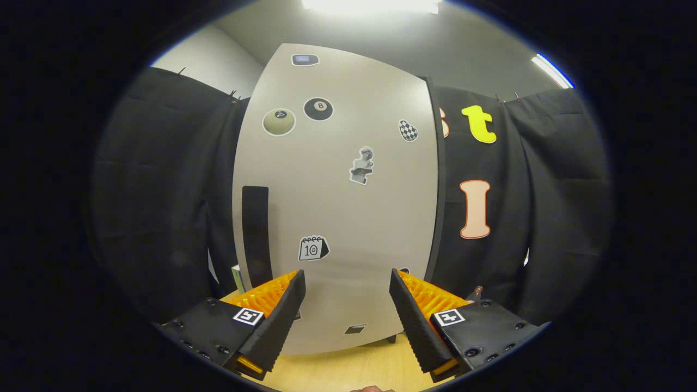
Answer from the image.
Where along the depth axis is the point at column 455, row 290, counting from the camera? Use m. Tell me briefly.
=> The point at column 455, row 290 sits 0.704 metres from the camera.
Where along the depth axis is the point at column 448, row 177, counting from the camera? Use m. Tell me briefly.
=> The point at column 448, row 177 sits 0.737 metres from the camera.
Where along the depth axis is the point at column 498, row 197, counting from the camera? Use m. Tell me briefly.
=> The point at column 498, row 197 sits 0.670 metres from the camera.
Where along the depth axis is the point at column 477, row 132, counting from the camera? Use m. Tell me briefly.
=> The point at column 477, row 132 sits 0.696 metres from the camera.
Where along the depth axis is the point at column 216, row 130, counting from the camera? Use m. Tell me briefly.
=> The point at column 216, row 130 sits 0.691 metres from the camera.
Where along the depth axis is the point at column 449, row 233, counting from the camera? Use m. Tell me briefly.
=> The point at column 449, row 233 sits 0.728 metres from the camera.
